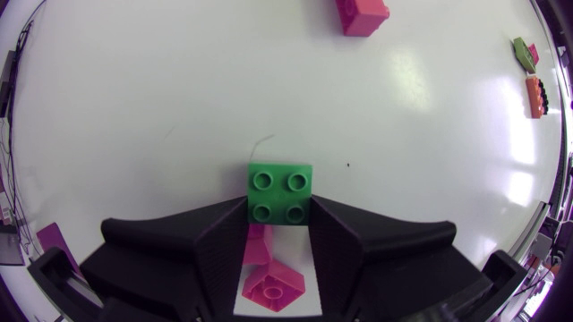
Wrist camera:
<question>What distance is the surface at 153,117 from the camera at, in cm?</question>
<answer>12.6 cm</answer>
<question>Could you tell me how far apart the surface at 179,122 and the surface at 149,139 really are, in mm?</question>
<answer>29 mm</answer>
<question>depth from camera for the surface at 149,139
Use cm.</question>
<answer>12.7 cm</answer>
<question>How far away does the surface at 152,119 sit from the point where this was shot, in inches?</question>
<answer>5.0 in</answer>
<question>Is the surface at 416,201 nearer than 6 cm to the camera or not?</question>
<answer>nope</answer>
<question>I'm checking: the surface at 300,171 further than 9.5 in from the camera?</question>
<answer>nope</answer>
